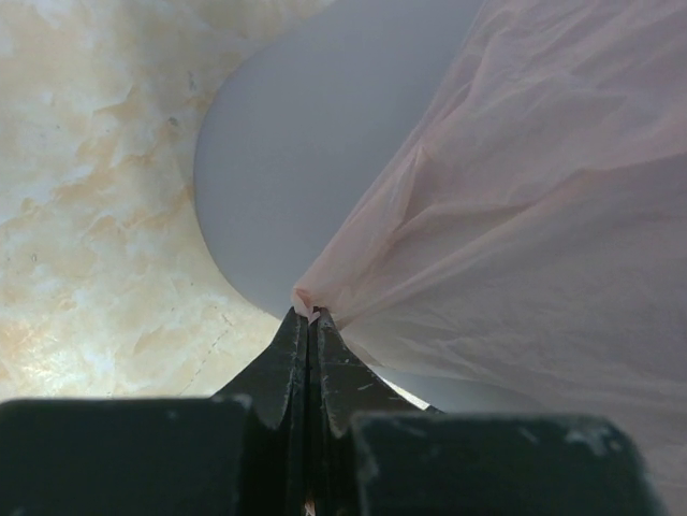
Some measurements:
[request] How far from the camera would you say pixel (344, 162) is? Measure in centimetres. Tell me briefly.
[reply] About 19.7 cm from the camera.
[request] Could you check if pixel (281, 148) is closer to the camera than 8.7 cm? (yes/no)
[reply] No.
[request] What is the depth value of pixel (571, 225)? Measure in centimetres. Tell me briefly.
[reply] I'd say 14.1 cm.
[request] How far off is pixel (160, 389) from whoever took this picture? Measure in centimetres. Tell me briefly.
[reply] That's 26.7 cm.
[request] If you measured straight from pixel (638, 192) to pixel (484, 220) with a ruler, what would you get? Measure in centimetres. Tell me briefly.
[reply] Roughly 4.3 cm in a straight line.
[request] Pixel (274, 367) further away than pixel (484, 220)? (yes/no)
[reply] No.
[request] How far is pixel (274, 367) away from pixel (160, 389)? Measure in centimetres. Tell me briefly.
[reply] Estimated: 20.6 cm.
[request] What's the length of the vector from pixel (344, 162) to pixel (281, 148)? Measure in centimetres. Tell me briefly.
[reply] About 3.4 cm, straight-line.
